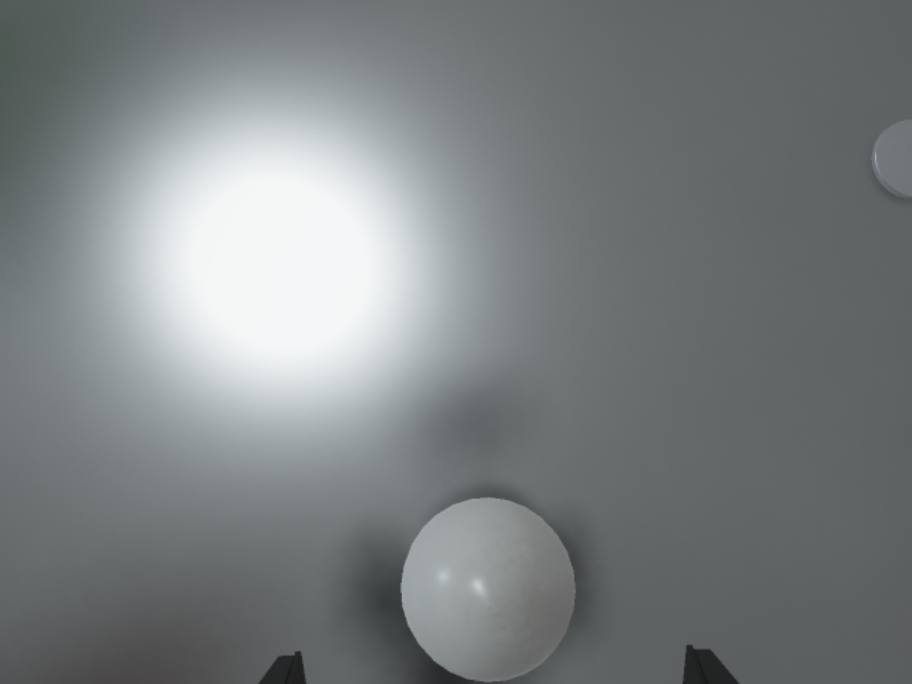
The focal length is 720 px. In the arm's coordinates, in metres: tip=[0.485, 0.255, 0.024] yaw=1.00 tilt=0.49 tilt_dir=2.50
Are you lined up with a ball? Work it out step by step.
Ball: pixel (488, 589)
Spot straight below the gripper: (486, 631)
Error right in the picture ≈ 0.001 m
Error up in the picture ≈ 0.008 m
Picture right, in the arm's axes = (cos(yaw), sin(yaw)) = (cos(1.00), sin(1.00)) = (0.540, 0.841)
Picture up, in the arm's axes = (-sin(yaw), cos(yaw)) = (-0.841, 0.540)
Move = error right × picture right + error up × picture up = 0.001 × (0.540, 0.841) + 0.008 × (-0.841, 0.540) = (-0.006, 0.005) m
Target = tip + move = (0.485, 0.255) + (-0.006, 0.005) = (0.479, 0.260) m
Length of the move = √((-0.006)² + 0.005²) = 0.008 m
Lined up (within 0.02 m)? 0.008 < 0.02, so yes
